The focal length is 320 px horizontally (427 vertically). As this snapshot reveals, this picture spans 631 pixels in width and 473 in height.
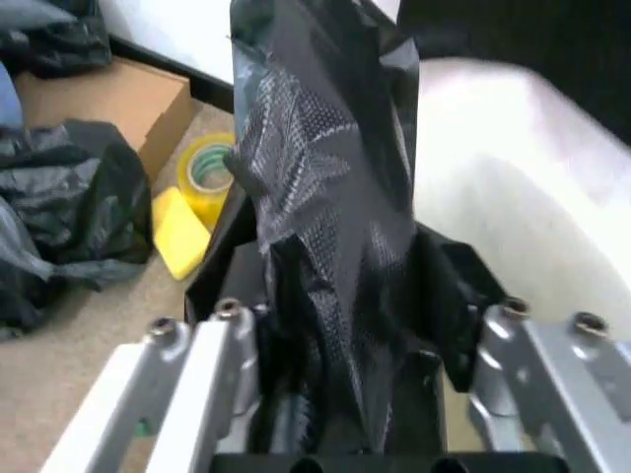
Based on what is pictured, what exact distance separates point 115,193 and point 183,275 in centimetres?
12.0

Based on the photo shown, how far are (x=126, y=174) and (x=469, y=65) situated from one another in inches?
17.30

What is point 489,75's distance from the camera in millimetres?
371

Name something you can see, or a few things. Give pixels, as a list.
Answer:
- crinkled film (330, 196)

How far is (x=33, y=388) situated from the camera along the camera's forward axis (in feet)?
1.338

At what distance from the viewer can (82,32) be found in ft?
1.805

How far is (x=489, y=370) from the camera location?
8.9cm

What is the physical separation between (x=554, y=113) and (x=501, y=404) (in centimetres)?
37.7

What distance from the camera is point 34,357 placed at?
0.423 m

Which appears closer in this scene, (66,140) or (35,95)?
(66,140)

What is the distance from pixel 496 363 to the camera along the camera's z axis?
0.287 ft

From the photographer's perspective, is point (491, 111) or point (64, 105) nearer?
point (491, 111)

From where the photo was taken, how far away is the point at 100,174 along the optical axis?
400 millimetres

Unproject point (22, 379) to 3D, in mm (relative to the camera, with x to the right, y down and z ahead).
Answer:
(-374, 138, 411)

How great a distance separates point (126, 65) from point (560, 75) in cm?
66.3

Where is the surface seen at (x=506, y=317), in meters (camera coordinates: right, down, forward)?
(0.053, 0.016, 0.087)

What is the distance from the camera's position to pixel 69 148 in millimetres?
388
